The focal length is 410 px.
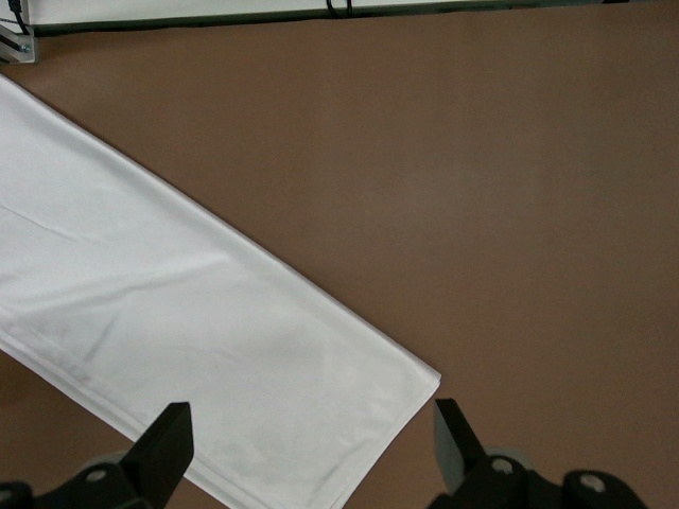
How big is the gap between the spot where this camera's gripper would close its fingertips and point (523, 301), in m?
0.401

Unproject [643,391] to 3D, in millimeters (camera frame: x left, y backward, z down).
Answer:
(-361, -487, 163)

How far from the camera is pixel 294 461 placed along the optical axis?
1.833ft

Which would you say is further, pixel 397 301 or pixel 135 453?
pixel 397 301

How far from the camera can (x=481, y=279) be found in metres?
0.498

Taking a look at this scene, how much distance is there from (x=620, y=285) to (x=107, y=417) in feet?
2.235

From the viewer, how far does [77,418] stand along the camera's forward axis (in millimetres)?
569

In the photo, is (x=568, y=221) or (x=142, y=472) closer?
(x=142, y=472)

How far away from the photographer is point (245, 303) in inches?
21.14

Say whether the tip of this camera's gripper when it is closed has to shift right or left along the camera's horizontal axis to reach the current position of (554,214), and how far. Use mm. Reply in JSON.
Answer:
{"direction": "right", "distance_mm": 260}

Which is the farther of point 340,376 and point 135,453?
point 340,376

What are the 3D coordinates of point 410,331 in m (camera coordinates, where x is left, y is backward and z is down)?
(-0.087, -0.528, 0.097)

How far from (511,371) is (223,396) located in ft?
1.239

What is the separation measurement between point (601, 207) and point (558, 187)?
0.054 meters

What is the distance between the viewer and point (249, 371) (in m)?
0.550

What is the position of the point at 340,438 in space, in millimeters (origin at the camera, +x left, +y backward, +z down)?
(3, -548, 245)

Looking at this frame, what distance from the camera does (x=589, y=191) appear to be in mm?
474

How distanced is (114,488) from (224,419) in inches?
19.80

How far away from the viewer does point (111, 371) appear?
0.559 metres

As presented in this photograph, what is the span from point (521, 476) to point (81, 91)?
0.670 meters

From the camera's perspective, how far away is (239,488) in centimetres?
56.0

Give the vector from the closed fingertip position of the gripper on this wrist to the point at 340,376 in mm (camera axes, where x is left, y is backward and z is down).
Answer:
(-8, -371, 98)

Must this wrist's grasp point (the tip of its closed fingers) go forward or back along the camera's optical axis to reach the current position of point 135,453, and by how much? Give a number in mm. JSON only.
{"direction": "back", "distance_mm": 49}

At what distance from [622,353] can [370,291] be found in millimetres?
310

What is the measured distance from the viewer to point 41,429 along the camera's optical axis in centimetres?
57.5
